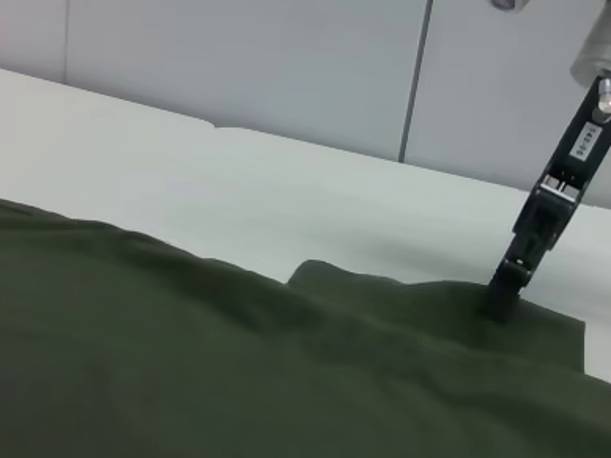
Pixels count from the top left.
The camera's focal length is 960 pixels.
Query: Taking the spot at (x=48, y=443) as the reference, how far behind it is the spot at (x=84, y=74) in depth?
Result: 603 mm
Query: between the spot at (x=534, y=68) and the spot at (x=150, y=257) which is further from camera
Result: the spot at (x=534, y=68)
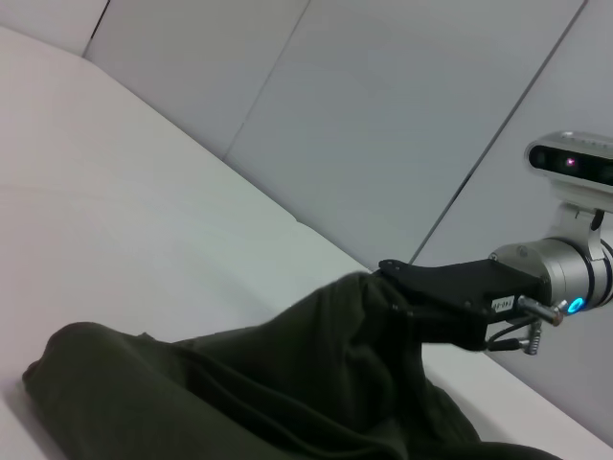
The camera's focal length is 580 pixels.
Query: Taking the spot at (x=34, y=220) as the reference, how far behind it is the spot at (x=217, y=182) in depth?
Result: 430 mm
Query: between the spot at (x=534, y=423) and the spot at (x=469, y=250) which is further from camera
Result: the spot at (x=469, y=250)
